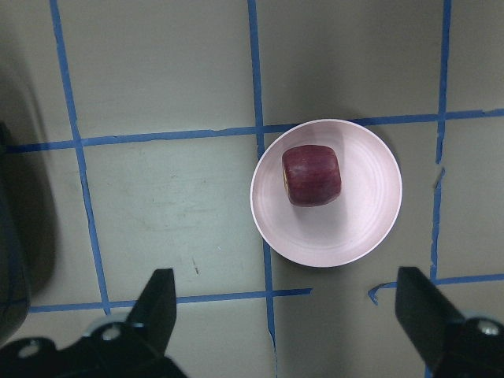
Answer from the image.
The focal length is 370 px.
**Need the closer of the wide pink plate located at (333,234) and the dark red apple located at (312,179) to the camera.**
dark red apple

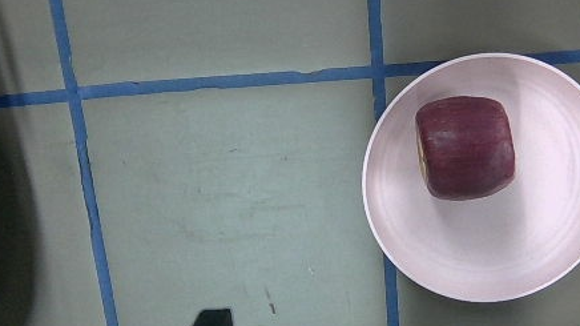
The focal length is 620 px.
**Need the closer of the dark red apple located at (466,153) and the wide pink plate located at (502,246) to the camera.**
dark red apple

